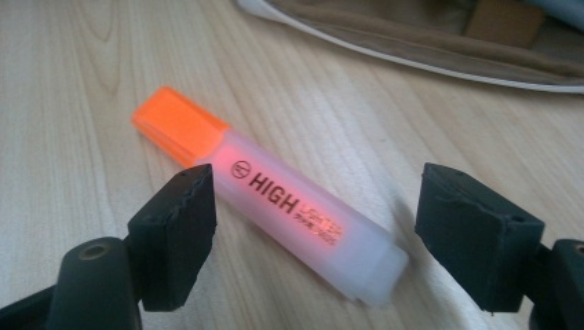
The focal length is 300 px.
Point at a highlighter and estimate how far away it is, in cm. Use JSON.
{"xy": [334, 238], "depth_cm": 9.9}
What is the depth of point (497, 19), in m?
0.129
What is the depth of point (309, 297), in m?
0.105
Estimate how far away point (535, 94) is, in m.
0.130
